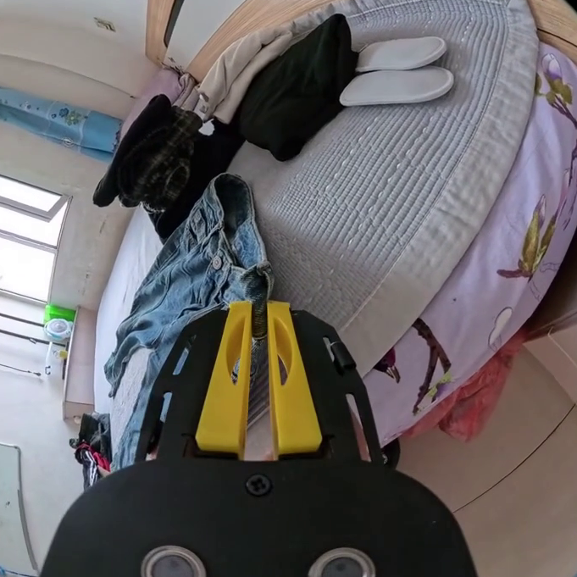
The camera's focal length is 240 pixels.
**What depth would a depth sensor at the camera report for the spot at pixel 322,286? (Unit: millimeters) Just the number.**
254

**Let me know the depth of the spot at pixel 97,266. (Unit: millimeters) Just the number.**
1928

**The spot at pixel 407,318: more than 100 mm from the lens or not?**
Yep

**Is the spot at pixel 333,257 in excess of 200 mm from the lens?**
Yep

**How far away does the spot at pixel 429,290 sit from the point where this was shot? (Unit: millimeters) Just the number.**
181

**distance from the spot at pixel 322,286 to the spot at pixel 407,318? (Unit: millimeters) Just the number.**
96

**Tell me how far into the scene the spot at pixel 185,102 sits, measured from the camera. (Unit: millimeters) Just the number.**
1135

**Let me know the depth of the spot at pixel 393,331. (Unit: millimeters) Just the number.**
197

